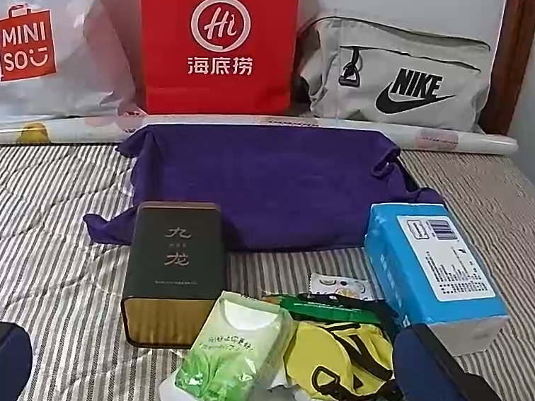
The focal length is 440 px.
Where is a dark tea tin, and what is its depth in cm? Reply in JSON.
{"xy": [175, 271], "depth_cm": 32.7}
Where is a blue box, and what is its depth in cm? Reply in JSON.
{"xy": [434, 274], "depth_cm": 33.4}
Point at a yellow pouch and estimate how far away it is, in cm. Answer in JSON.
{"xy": [338, 359], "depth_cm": 25.8}
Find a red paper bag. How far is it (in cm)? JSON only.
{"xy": [219, 30], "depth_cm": 59.4}
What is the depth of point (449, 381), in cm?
7.8
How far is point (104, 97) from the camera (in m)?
0.604
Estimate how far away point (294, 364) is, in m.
0.271
